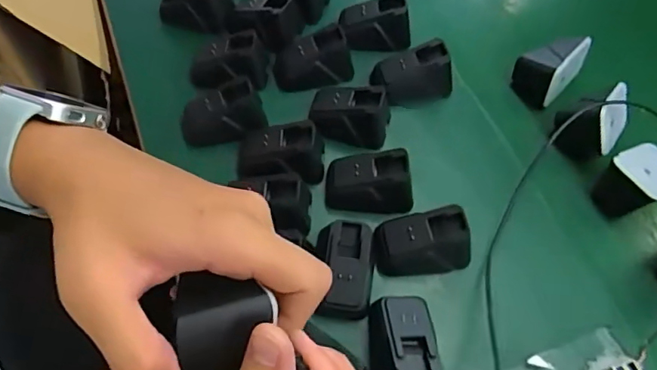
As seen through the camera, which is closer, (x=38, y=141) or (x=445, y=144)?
(x=38, y=141)

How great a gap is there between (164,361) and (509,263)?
0.299 meters

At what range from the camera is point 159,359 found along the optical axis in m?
0.197

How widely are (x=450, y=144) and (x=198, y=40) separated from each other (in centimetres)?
27.0

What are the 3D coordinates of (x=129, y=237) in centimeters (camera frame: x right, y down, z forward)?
(-8.2, 2.1, 20.6)

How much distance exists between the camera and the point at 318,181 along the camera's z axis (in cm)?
43.5

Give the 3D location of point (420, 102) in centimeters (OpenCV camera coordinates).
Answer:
(8.2, -7.4, 47.6)

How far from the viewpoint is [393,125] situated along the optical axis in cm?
46.0

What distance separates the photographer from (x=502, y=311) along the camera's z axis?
394 mm

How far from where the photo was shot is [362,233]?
371 mm

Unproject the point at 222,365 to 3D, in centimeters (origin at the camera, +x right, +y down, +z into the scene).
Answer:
(-4.5, 7.7, 21.7)

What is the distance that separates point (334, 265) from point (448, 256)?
0.277 ft

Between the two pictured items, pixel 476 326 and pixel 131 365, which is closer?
pixel 131 365

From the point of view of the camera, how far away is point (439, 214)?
0.384 m

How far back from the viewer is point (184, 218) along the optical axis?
0.212 metres

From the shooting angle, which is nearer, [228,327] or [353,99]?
[228,327]

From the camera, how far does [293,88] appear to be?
1.570 ft

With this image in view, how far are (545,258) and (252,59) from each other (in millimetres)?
291

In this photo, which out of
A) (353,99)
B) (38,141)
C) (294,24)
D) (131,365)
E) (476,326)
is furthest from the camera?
(294,24)

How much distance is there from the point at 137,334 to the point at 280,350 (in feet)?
0.186

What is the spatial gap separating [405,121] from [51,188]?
1.028 ft

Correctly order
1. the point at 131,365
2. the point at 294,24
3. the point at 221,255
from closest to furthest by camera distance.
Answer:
the point at 131,365
the point at 221,255
the point at 294,24

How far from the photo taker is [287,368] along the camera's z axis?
0.638 ft
